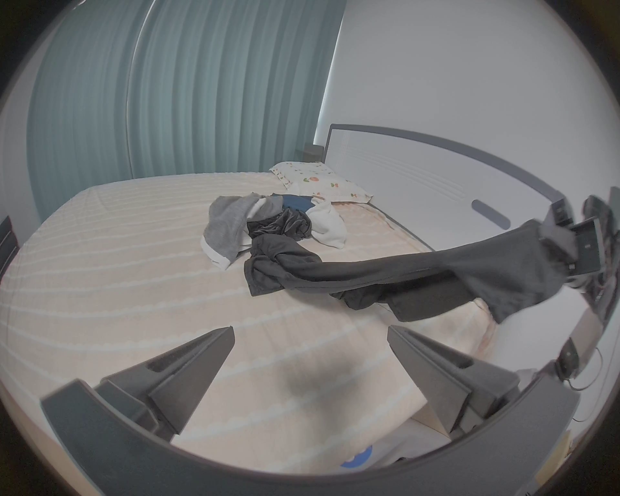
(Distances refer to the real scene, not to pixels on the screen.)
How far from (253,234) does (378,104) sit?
1.012 meters

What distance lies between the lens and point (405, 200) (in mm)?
700

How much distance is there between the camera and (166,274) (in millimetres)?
315

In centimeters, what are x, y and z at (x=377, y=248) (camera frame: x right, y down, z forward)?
(24.4, 0.3, 57.5)

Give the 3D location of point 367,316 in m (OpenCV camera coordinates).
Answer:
(0.126, 0.149, 0.335)

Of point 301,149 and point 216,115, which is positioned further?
point 301,149

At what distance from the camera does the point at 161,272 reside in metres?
0.316

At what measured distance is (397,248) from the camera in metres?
0.605

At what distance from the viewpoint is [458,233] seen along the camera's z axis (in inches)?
19.43

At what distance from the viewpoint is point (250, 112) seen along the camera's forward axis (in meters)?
1.141

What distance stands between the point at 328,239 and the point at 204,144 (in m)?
1.420

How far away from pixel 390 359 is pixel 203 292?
0.392 metres

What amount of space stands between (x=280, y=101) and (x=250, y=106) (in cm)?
27.3

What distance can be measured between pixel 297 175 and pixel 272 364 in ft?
2.936

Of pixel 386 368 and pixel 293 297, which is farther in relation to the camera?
pixel 293 297

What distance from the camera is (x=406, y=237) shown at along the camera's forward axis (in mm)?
683

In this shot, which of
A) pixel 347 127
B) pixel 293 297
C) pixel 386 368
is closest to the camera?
pixel 386 368

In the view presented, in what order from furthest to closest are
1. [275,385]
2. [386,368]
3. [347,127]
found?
[347,127] > [386,368] > [275,385]

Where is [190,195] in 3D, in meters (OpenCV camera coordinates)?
(-0.563, -0.245, 0.673)

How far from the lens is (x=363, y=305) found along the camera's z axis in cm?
29.9

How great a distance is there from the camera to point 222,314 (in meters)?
0.282

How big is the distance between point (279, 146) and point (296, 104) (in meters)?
0.435
